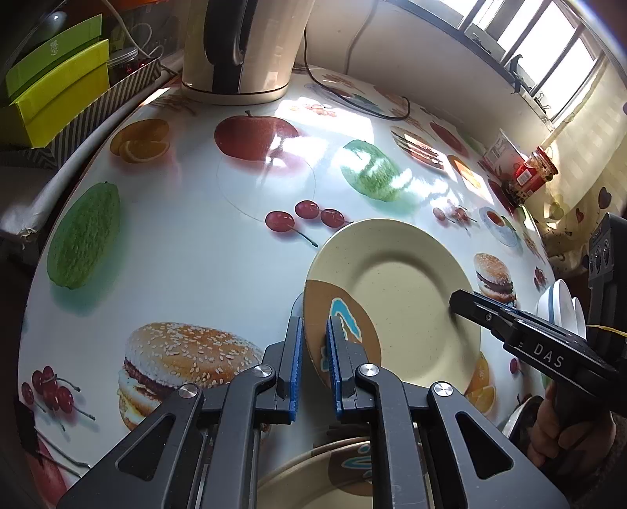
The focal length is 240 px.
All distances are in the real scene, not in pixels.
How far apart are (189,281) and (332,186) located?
139mm

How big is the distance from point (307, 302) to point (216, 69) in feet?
0.805

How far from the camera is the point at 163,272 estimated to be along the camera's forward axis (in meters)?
0.130

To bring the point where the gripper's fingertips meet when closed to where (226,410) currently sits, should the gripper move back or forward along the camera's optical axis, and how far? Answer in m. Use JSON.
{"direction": "back", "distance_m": 0.075}

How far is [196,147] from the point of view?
179 mm

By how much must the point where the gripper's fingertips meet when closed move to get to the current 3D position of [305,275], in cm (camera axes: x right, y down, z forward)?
(-0.4, -2.6, 2.7)

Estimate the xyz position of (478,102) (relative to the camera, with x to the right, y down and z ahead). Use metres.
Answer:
(0.413, -0.396, 0.386)

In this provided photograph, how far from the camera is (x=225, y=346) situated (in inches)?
4.89

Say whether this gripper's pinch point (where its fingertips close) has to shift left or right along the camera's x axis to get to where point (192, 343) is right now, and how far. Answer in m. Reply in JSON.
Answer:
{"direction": "left", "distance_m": 0.067}

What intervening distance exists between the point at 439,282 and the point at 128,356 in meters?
0.221

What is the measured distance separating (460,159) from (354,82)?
242mm

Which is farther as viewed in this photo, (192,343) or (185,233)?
(185,233)

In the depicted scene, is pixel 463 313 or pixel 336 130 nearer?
pixel 463 313

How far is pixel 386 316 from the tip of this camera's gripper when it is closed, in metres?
0.052

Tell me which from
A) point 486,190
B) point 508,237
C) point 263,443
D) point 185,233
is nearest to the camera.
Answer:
point 263,443

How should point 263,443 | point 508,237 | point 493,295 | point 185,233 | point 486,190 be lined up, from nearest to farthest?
point 263,443 → point 185,233 → point 493,295 → point 508,237 → point 486,190

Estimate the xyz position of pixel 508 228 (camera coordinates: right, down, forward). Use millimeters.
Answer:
(323, -56, 294)

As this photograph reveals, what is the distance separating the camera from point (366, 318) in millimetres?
143

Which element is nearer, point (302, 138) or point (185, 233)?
point (185, 233)

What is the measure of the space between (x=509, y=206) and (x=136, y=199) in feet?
1.832

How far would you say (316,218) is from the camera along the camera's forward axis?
0.591 feet

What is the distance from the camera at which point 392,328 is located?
5.75 inches

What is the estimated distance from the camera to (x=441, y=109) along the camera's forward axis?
433mm

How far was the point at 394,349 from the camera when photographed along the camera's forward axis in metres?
0.141

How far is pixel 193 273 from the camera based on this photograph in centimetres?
13.6

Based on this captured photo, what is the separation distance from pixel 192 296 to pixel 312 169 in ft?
0.477

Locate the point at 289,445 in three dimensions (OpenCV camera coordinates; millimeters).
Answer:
(-13, 105, 108)
